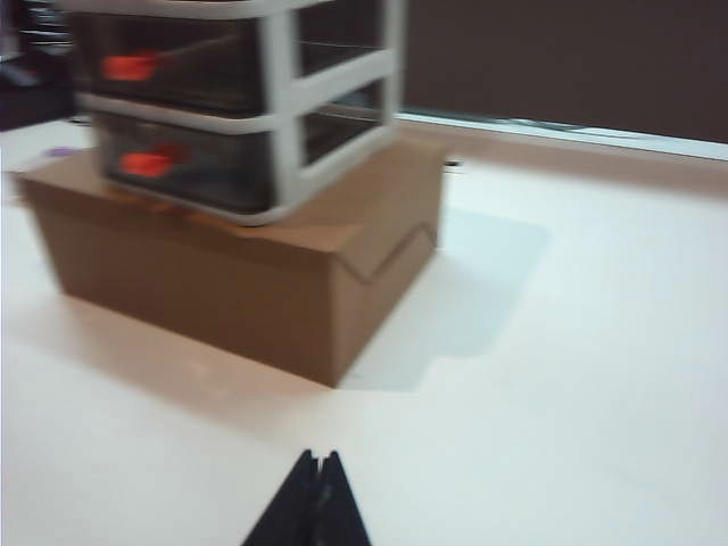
Say the depth of the spot at (704,320).
approx. 0.348 m

From the camera, how far is the spot at (560,225)?
approx. 0.457 m

Now find how far the spot at (17,106) is from the spot at (185,80).
approx. 0.645 m

What's the distance from my viewpoint to the spot at (399,290)?
approx. 0.350 m

how far away is the spot at (185,80) from the camera in this shot
approx. 0.240 m

What's the depth to the spot at (344,355)?
approx. 0.291 m

Which is farther from the spot the photo was taken from, the spot at (17,106) or the spot at (629,134)?
the spot at (17,106)

If I drew a straight line from the spot at (704,320) to the spot at (629,134), how long would it be?
approx. 0.344 m

